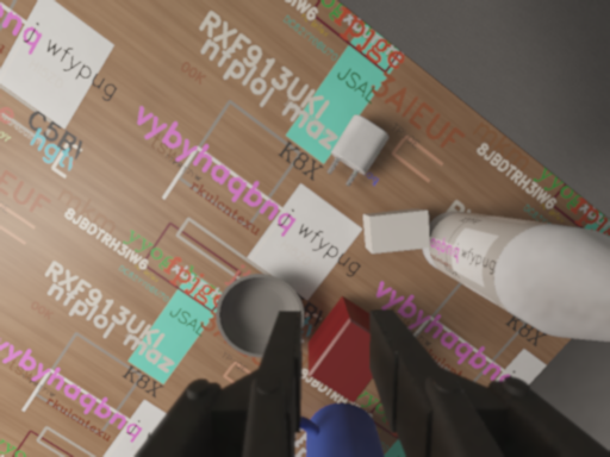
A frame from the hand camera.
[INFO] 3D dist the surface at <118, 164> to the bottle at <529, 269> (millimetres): 307
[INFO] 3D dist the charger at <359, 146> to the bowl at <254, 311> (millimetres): 174
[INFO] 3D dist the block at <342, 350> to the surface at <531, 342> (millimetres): 194
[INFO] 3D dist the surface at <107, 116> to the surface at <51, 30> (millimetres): 80
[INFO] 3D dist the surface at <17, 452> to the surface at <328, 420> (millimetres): 324
